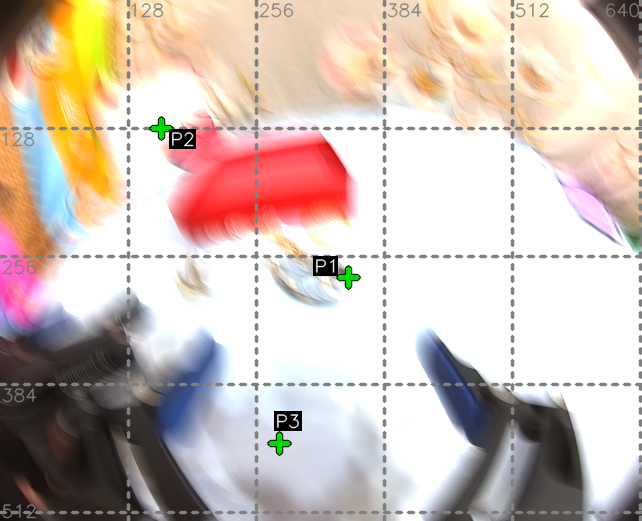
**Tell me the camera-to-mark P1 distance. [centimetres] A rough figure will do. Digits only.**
24

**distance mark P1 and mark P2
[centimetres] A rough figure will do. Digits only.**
62

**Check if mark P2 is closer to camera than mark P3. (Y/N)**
N

